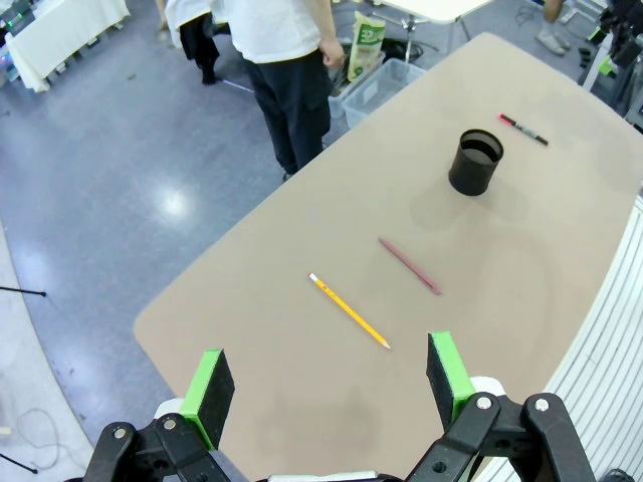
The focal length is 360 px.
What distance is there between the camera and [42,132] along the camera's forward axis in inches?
92.87

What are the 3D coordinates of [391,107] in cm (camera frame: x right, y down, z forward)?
(15.0, -31.4, 76.6)

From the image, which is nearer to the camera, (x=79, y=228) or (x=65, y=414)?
(x=65, y=414)

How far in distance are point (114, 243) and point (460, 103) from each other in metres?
1.837

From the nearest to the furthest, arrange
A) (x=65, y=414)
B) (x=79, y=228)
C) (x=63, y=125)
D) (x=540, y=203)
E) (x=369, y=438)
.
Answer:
(x=369, y=438), (x=540, y=203), (x=65, y=414), (x=79, y=228), (x=63, y=125)

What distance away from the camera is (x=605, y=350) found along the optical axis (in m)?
0.620

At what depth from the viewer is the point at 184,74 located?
7.777 ft

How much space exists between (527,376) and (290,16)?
105.7 cm

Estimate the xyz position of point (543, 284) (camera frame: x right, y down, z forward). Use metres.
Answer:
(0.391, 0.065, 0.570)

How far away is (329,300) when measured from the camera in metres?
0.597

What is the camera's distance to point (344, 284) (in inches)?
23.87

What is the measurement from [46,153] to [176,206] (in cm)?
153.5

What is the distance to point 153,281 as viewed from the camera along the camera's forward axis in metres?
1.679

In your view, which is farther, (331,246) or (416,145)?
(416,145)

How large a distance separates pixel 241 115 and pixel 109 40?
7.613 feet

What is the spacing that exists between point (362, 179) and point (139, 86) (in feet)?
8.287

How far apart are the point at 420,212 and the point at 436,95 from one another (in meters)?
0.328

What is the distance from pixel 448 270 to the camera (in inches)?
23.63

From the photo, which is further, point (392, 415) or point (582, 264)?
point (582, 264)

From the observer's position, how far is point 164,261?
1.720m

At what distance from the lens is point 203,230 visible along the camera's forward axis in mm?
1777

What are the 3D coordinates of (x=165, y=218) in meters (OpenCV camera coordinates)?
(-0.854, -0.161, 1.830)

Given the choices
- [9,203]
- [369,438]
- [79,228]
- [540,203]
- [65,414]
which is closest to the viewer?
[369,438]
